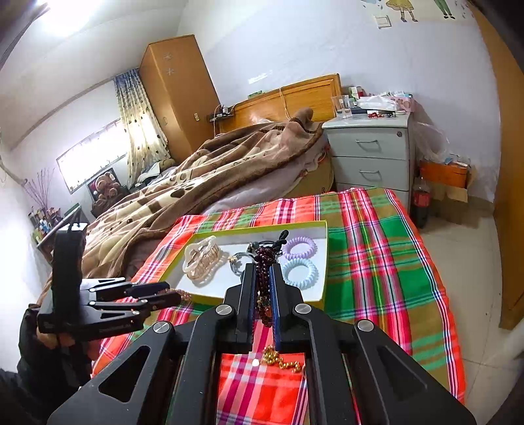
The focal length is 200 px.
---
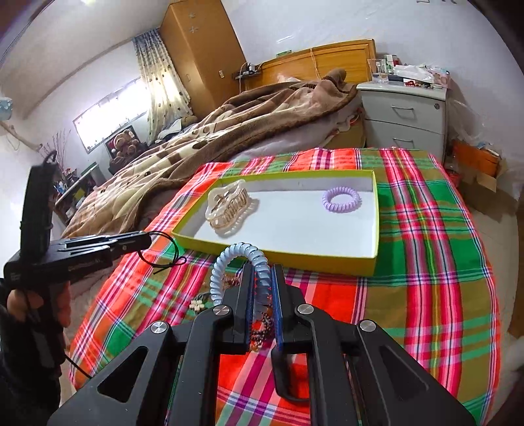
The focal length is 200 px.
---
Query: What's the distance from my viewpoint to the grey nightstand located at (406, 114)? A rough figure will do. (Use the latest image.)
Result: ~564 millimeters.
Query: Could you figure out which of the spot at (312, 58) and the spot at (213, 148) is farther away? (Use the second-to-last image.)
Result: The spot at (213, 148).
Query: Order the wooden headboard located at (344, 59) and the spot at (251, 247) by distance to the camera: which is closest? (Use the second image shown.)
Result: The spot at (251, 247).
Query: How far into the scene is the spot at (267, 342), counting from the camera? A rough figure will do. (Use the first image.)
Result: ~208 millimeters.
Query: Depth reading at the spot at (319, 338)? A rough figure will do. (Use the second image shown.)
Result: ~57 millimeters.
